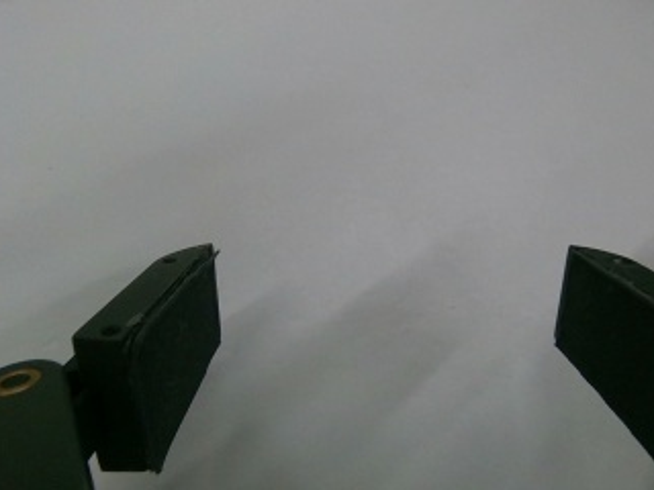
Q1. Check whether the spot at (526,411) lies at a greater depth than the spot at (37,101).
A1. No.

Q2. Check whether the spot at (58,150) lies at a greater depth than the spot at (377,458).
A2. Yes.

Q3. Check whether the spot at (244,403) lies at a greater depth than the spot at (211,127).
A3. No.

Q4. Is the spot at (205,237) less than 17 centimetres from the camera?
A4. Yes.

